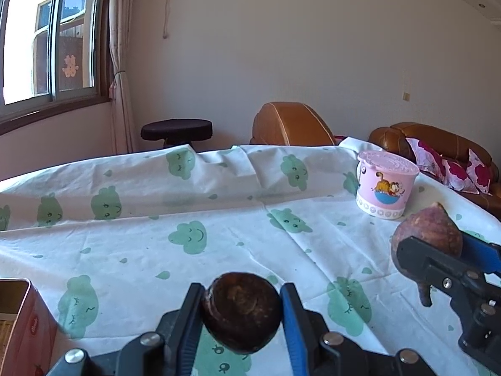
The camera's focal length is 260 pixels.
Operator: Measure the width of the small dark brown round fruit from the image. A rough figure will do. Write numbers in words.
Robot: thirty-five millimetres
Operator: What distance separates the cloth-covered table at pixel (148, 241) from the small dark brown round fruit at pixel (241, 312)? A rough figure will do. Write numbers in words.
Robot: two hundred six millimetres
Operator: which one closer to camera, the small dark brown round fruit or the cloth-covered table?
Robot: the small dark brown round fruit
